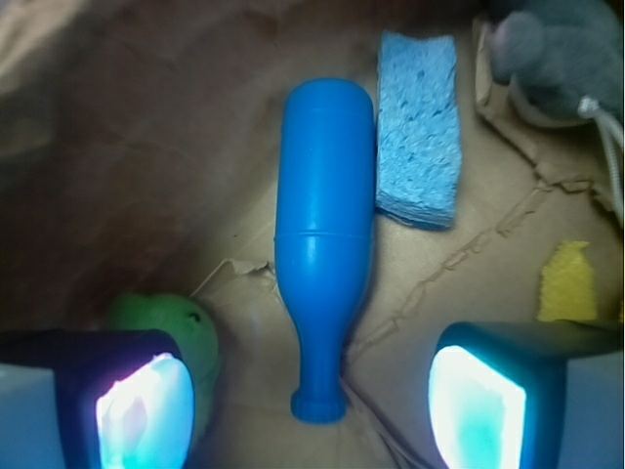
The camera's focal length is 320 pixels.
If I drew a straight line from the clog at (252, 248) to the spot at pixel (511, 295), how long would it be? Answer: not in the image
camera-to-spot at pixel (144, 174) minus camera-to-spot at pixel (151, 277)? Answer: -2.1cm
